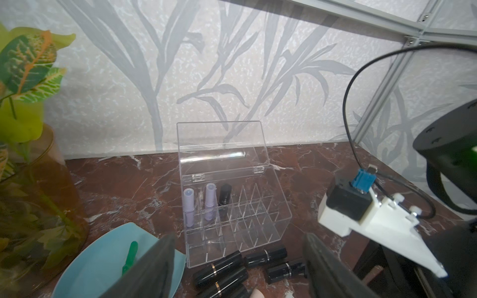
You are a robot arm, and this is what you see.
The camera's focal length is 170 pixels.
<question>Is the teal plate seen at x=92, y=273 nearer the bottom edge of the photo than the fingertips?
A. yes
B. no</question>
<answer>A. yes</answer>
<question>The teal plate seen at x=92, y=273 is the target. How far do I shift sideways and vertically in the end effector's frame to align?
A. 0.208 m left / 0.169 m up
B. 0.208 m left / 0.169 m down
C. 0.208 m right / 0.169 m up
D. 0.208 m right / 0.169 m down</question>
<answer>B. 0.208 m left / 0.169 m down</answer>
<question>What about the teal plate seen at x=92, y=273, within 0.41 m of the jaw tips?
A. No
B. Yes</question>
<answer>B. Yes</answer>
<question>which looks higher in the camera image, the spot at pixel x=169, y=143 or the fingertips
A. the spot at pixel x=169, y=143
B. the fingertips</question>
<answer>A. the spot at pixel x=169, y=143</answer>
